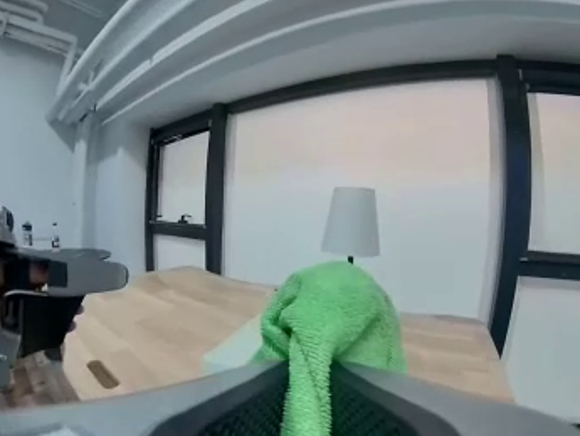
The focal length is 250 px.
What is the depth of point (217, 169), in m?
1.577
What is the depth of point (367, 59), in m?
1.000
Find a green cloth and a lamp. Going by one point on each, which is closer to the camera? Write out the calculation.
Green cloth: pixel (328, 313), depth ≈ 10.3 cm
Lamp: pixel (350, 233), depth ≈ 59.8 cm
Compare the depths: 10.3 < 59.8
Closer to the camera: green cloth
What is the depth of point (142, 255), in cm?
204.5
